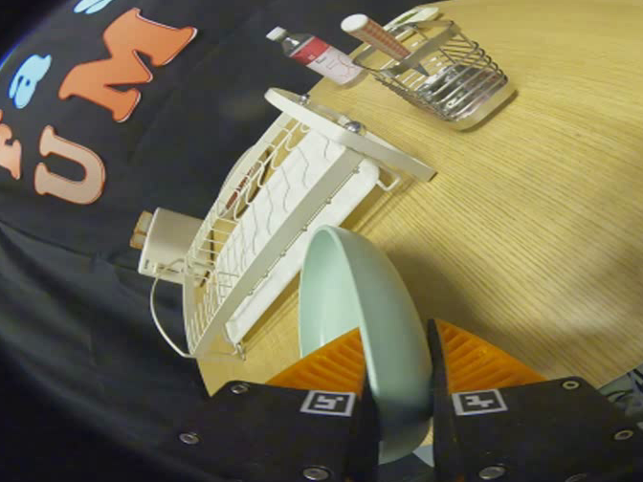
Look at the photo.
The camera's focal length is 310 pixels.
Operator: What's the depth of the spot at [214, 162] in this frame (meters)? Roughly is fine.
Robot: 0.83 meters
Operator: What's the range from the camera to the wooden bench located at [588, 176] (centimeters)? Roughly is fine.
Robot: 14 centimeters
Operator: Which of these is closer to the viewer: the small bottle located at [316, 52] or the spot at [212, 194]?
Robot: the small bottle located at [316, 52]
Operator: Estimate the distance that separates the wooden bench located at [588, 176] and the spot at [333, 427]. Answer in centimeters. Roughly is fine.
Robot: 21 centimeters
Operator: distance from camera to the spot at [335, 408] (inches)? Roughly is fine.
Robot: 3 inches
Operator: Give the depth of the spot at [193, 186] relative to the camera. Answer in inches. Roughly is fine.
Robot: 34 inches
